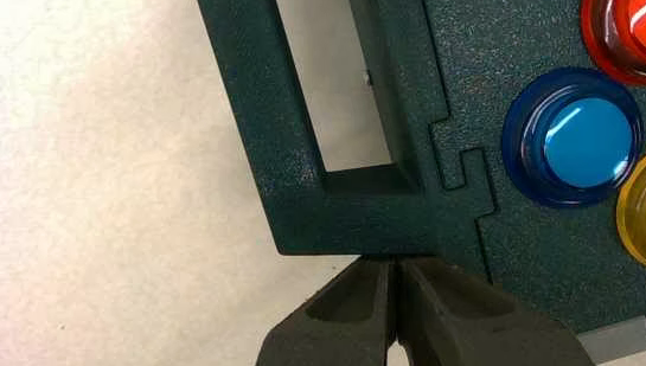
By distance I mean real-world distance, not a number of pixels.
I'd like to know the distance between the spot at pixel (596, 156) and the spot at pixel (344, 236). No need to be exact. Around 6 cm.
Distance from camera to the spot at pixel (31, 254): does it exceed 50 cm? Yes or no? no
Let me check the distance from the spot at pixel (263, 63) to the spot at pixel (472, 218). No need to be exact. approx 6 cm
Of the spot at pixel (213, 318) and the spot at pixel (472, 218), which sits deeper in the scene? The spot at pixel (213, 318) lies farther out.
